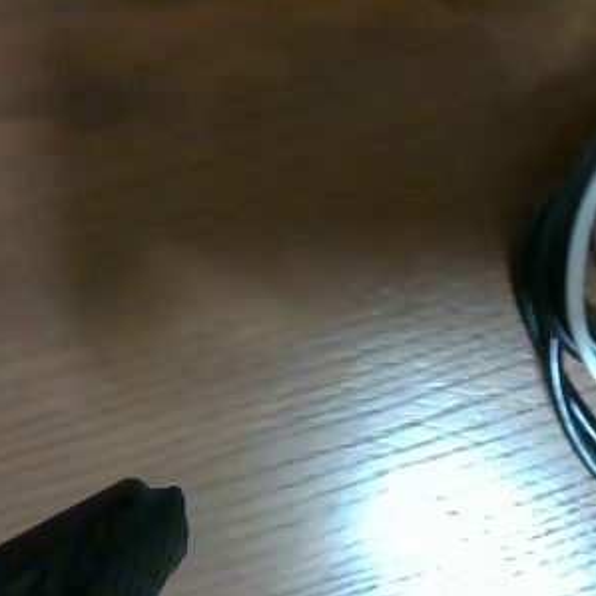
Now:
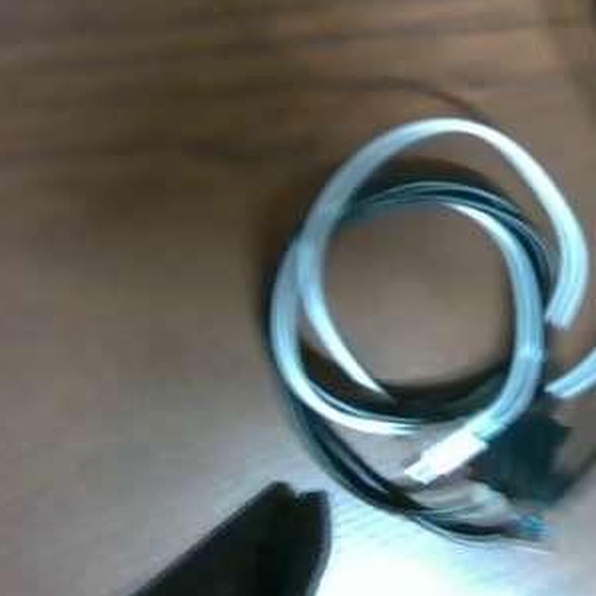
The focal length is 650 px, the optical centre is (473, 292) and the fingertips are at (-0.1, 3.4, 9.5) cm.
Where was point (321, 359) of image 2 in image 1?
out of view
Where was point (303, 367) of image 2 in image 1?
[583, 331]
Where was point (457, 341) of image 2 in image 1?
out of view
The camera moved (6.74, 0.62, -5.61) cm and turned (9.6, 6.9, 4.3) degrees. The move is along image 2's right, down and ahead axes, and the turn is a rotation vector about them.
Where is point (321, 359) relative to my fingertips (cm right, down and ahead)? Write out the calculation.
Match in image 1: out of view, so can't triangulate
Depth ≈ 21.1 cm
Right of the camera = (x - centre x) · depth / focal length = (321 - 473) · 21.1 / 650 = -4.9 cm
Down from the camera = (y - centre y) · depth / focal length = (359 - 292) · 21.1 / 650 = 2.2 cm
From the fingertips = (right, down, depth) - fingertips = (-4.9, 2.2, 21.1) - (-0.1, 3.4, 9.5) = (-4.8, -1.2, 11.6) cm
Is that point where the fingertips would close? no
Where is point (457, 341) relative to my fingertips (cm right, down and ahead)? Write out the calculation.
Match in image 1: out of view, so can't triangulate
Depth ≈ 22.5 cm
Right of the camera = (x - centre x) · depth / focal length = (457 - 473) · 22.5 / 650 = -0.6 cm
Down from the camera = (y - centre y) · depth / focal length = (341 - 292) · 22.5 / 650 = 1.7 cm
From the fingertips = (right, down, depth) - fingertips = (-0.6, 1.7, 22.5) - (-0.1, 3.4, 9.5) = (-0.5, -1.7, 13.0) cm
Is that point where the fingertips would close? no
